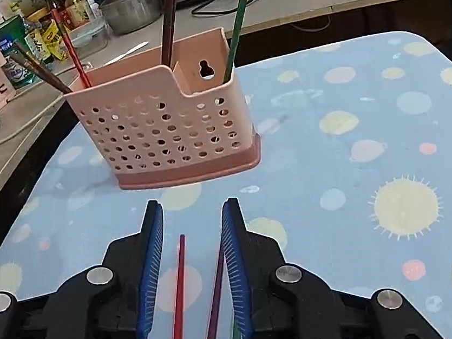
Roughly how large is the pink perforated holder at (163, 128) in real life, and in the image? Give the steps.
Real size ≈ 15.9 cm
Edge pixels: (141, 53), (185, 183)
Size in pixels = √((185 - 141)² + (183 - 53)²) = 137 px
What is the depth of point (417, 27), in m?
0.701
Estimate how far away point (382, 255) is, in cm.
22.2
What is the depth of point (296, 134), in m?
0.385
